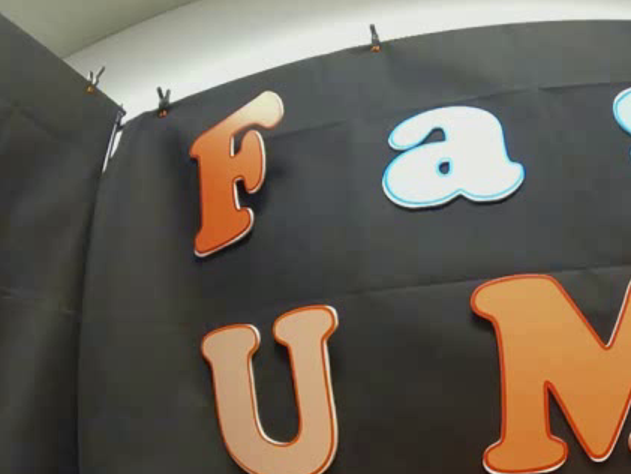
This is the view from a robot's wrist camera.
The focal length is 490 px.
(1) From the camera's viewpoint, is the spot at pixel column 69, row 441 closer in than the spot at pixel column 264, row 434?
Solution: no
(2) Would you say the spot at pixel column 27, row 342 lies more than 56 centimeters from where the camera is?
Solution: yes
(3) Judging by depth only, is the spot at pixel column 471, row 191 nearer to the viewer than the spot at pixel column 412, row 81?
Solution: yes
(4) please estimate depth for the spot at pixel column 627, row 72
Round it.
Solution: 69 centimeters
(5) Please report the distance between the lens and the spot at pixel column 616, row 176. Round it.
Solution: 64 centimeters
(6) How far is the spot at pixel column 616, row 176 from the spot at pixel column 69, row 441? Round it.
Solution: 111 centimeters
